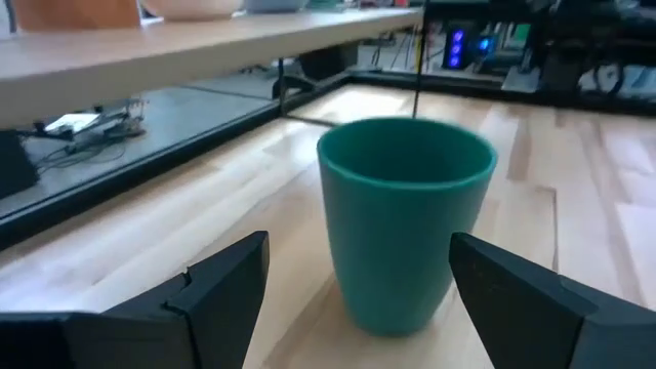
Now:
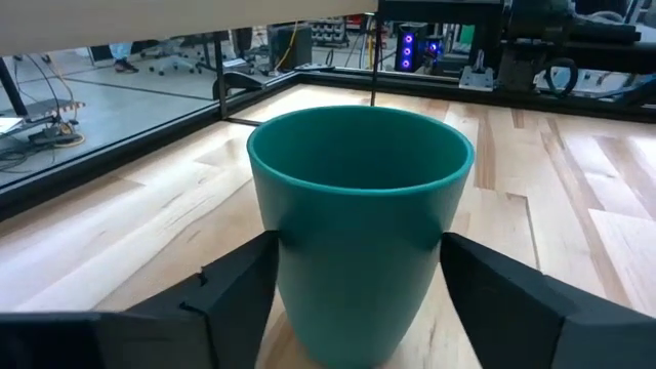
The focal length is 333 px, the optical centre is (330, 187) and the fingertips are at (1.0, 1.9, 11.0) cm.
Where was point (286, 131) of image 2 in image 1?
[344, 137]
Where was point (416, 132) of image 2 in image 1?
[448, 140]
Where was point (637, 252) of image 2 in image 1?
[655, 241]
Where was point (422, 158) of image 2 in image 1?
[452, 160]
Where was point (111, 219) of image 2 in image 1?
[199, 194]
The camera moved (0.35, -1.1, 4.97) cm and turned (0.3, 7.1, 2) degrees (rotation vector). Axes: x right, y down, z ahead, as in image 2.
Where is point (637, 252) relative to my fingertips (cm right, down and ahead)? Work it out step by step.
Same point in image 1: (655, 241)
Lens distortion: small
With the camera's turn undone = (655, 241) rotated by (-0.3, -7.1, -2) degrees = (584, 228)
Shift in x = 584 - 637 = -53 px
Pixels from centre = 584 - 330 = 254 px
Depth = (focal length × move right - pixels from centre × move ahead) / shift = (333 × 0.35 - 254 × 4.97) / (-53) = (116.55 - 1262.38) / (-53) = -1145.83 / (-53) = 21.6 cm
Right of the camera ≈ 20.1 cm
Down from the camera ≈ 4.3 cm
Offset = (right, down, depth) - fingertips = (20.1, 4.3, 21.6) - (1.0, 1.9, 11.0) = (19.1, 2.4, 10.6) cm
Between the fingers? no
